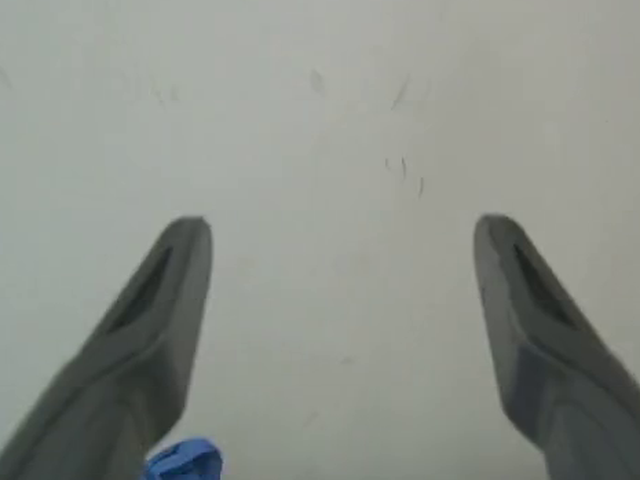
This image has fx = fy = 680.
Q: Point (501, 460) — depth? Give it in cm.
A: Roughly 62.3 cm.
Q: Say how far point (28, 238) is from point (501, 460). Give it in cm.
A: Roughly 43.3 cm.
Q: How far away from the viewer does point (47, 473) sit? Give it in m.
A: Roughly 0.068 m.
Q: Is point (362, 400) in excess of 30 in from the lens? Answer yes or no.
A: No.
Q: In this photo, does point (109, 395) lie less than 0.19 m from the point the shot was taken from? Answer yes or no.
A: Yes.
